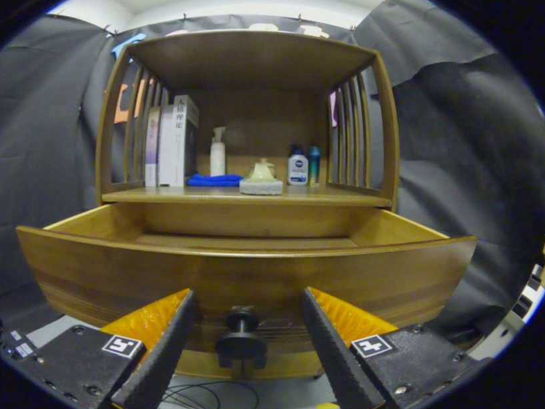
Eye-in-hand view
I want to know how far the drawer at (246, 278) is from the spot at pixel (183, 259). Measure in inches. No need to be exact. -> 2 inches
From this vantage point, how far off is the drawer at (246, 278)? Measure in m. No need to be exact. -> 0.14 metres
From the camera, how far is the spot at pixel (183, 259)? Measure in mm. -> 134 millimetres
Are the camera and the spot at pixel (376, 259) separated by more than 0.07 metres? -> yes
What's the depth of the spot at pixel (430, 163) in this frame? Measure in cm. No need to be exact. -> 75 centimetres
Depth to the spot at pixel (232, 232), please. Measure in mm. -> 476 millimetres
